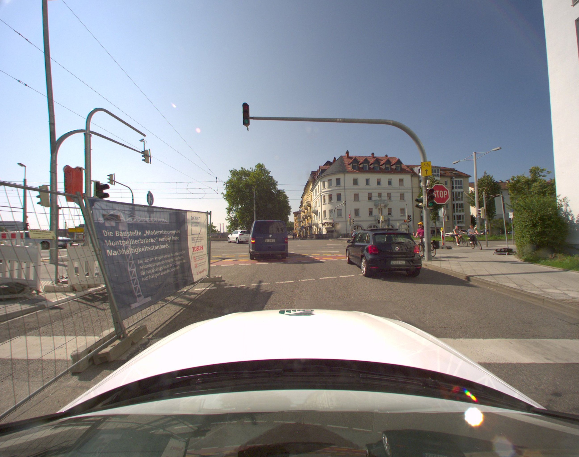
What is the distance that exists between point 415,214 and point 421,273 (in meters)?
50.1

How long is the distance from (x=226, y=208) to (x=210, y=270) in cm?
4599

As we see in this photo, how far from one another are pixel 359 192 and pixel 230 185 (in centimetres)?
2756

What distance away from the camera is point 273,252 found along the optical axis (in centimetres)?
990

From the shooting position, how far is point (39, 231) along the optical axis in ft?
6.73

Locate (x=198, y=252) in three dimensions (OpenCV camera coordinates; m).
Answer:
(-2.48, 0.63, 5.62)

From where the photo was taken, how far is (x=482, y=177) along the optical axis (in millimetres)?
36985

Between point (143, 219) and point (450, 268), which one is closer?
point (143, 219)

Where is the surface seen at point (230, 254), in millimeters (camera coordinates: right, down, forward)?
(-3755, 1618, 12864)

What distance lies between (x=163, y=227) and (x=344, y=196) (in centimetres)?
4596

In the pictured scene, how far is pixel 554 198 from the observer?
8.46m

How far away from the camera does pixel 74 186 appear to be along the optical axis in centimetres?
586

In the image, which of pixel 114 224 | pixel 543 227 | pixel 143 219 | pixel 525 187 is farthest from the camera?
pixel 525 187

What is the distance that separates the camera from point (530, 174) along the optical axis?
18.1 metres

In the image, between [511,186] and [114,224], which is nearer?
[114,224]

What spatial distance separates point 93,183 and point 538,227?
51.1 ft

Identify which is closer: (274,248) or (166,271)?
(166,271)

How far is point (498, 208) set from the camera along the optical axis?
1148 cm

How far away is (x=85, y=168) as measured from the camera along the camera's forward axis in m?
6.34

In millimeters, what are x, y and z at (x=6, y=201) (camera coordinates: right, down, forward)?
(-2444, -218, 1843)

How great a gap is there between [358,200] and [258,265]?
43082mm

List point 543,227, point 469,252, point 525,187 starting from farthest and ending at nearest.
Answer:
point 525,187, point 469,252, point 543,227

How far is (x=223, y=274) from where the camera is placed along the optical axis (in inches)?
280
